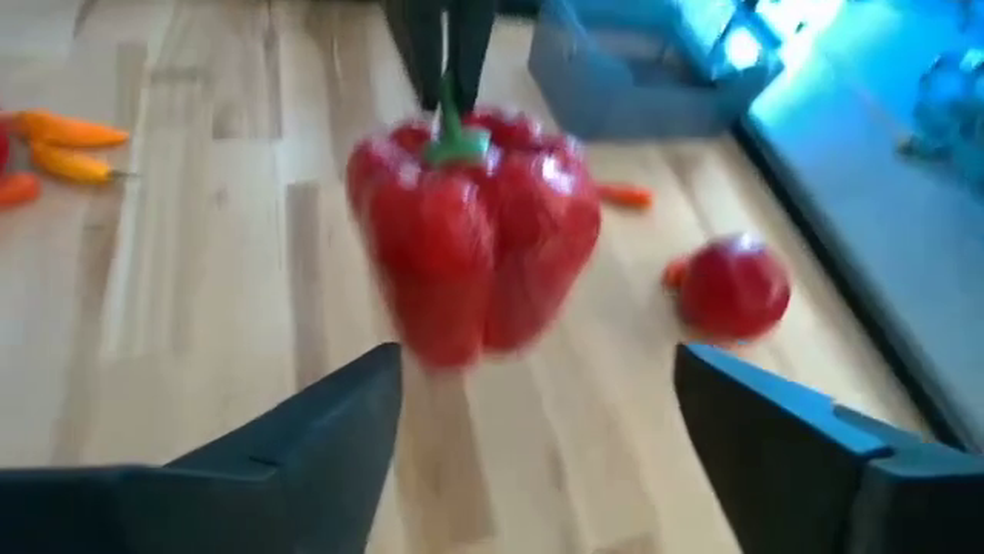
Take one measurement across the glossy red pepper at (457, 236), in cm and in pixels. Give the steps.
True size ≈ 5.7 cm
Endpoints: (375, 267), (593, 187)
Size in pixels = √((593 - 375)² + (267 - 187)²) = 232 px
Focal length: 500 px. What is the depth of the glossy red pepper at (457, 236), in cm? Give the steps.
Depth = focal length · true size / size in pixels = 500 · 5.7 / 232 = 12.3 cm
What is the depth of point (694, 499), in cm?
27.7
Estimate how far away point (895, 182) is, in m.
2.259
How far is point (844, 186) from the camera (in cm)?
213.0
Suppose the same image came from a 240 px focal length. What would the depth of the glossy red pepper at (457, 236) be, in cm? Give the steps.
Depth = focal length · true size / size in pixels = 240 · 5.7 / 232 = 5.9 cm
